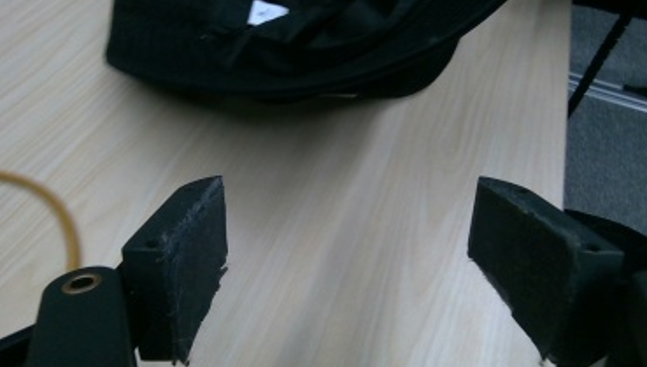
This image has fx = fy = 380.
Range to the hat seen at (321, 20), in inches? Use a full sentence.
The camera is separated from the hat seen at (321, 20) by 11.2 inches.
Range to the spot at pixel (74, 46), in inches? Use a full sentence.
The camera is separated from the spot at pixel (74, 46) by 11.3 inches.
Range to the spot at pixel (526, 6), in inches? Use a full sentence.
The camera is separated from the spot at pixel (526, 6) by 13.5 inches.
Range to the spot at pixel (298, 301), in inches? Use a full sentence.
The camera is separated from the spot at pixel (298, 301) by 7.5 inches.
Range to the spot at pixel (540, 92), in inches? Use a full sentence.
The camera is separated from the spot at pixel (540, 92) by 11.1 inches.
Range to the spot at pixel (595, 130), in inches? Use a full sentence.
The camera is separated from the spot at pixel (595, 130) by 45.9 inches.
